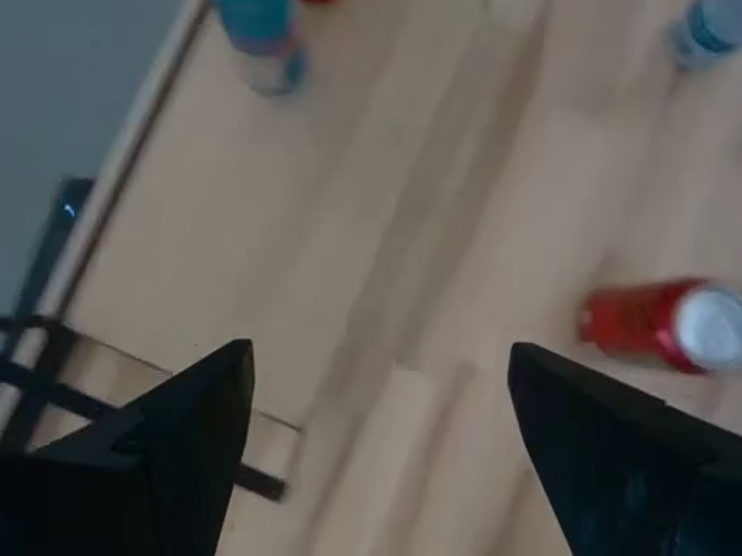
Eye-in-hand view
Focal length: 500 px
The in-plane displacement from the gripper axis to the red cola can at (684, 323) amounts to 7.8 inches to the right and 2.9 inches down.
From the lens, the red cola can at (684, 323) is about 12.2 inches away.
